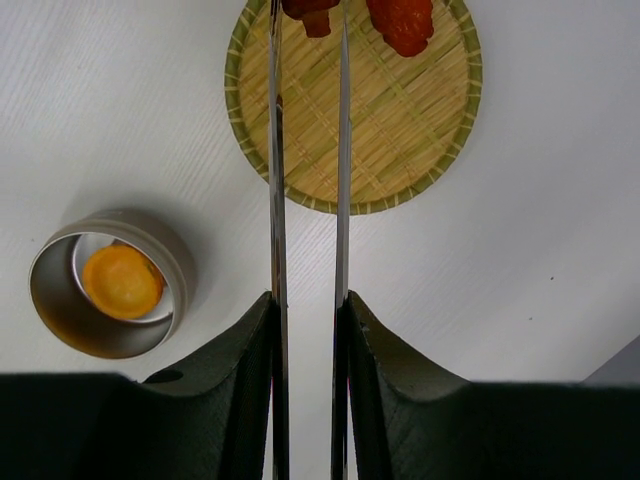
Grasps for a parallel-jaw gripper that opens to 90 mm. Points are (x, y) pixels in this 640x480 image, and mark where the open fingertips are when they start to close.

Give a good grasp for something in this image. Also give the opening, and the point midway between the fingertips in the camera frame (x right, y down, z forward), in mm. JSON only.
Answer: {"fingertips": [[125, 249], [145, 194]], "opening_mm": 50, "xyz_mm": [-142, -16, 300]}

